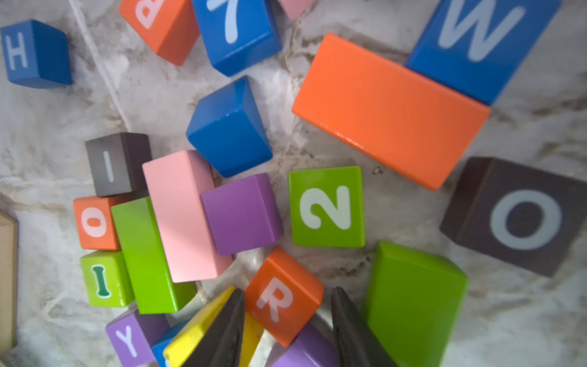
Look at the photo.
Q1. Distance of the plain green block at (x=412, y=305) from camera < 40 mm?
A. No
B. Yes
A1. A

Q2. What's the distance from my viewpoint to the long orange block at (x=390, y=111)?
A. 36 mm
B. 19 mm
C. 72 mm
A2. C

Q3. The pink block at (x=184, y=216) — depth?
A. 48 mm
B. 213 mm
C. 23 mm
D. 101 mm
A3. D

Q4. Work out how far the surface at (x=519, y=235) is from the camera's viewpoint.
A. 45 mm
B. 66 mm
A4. B

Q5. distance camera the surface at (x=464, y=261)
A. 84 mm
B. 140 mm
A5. A

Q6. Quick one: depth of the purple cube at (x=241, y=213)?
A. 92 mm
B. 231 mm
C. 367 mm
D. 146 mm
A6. A

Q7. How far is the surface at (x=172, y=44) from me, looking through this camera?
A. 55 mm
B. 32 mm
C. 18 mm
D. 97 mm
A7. D

